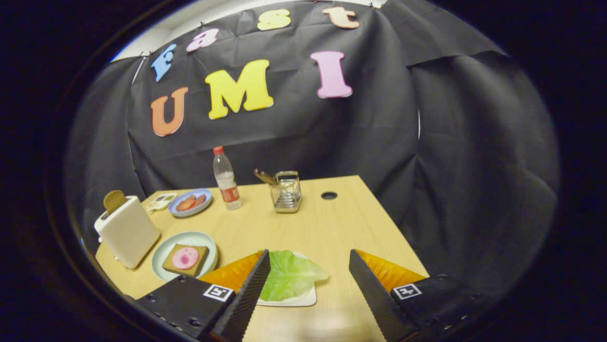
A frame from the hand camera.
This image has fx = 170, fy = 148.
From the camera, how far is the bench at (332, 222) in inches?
16.1 inches
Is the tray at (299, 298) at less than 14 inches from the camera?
yes
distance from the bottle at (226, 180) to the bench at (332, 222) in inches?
14.0 inches
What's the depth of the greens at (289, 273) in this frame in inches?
9.1 inches
